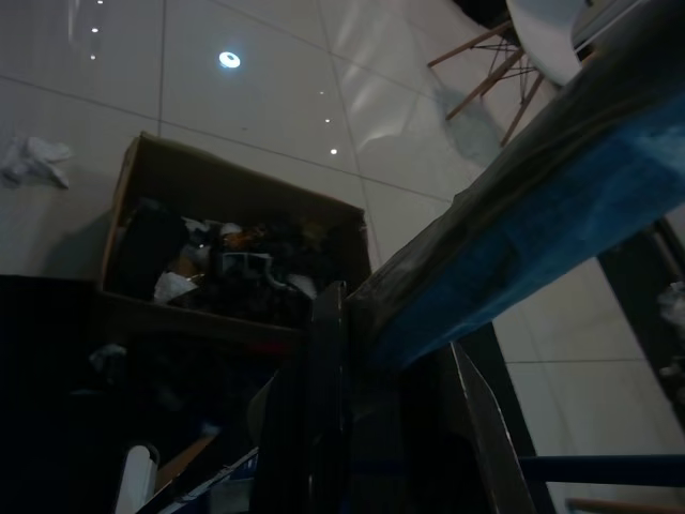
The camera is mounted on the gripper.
Prompt: If I drew a straight line from the spot at (x=476, y=458) to the spot at (x=211, y=66), how long would it be? Report lengths in m.
Response: 1.088 meters.

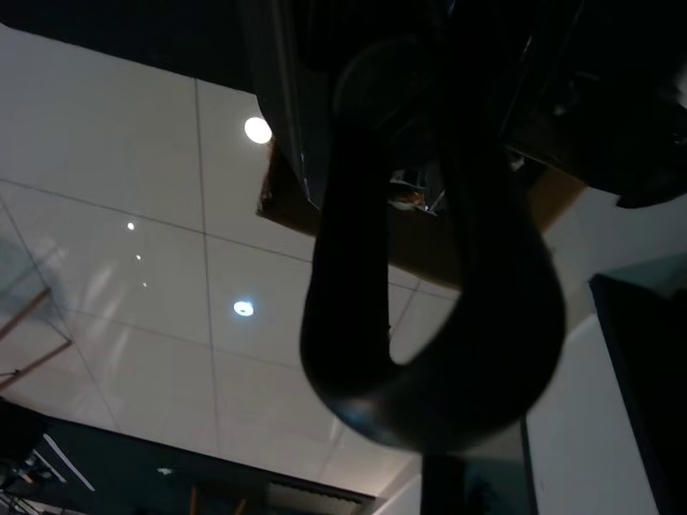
Prompt: If I drew a straight line from the spot at (x=623, y=249) to the spot at (x=195, y=162), how long would it be? Report lengths in m.
Response: 0.853 meters.

